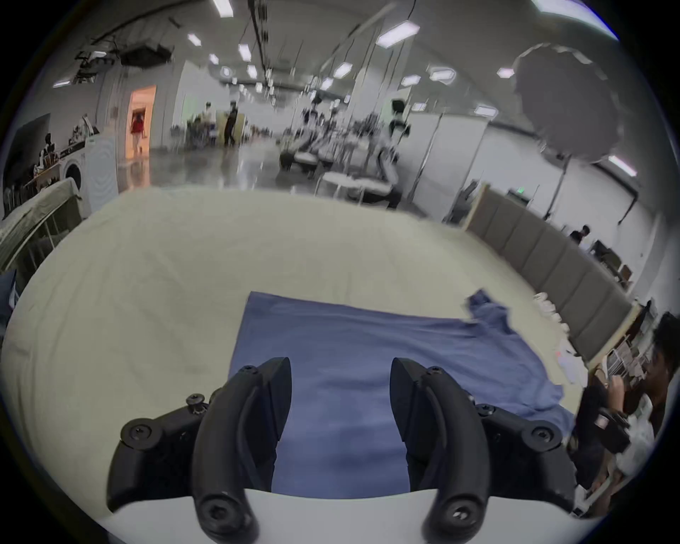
How far into the scene is the surface at 216,305, counting from the camera? Roughly is fine. Tell me briefly.
Close to 0.27 m.
How far into the scene is the surface at 336,250, counting from the camera? Roughly is fine. Tell me briefly.
Close to 0.49 m.
How far into the scene is the surface at 291,249, counting from the camera? Roughly is fine. Tell me briefly.
Close to 0.44 m.
How far into the scene is the surface at 169,211, counting from the camera? Roughly is fine. Tell me briefly.
Close to 0.45 m.
How far into the scene is the surface at 398,127, counting from the camera? Roughly is fine. Tell me briefly.
Close to 1.88 m.
How far into the scene is the surface at 401,204, counting from the camera? Roughly is fine. Tell me briefly.
Close to 3.32 m.
I want to know how far the surface at 359,276 is from the camera. Roughly is fine. Tell me briefly.
Looks like 0.42 m.
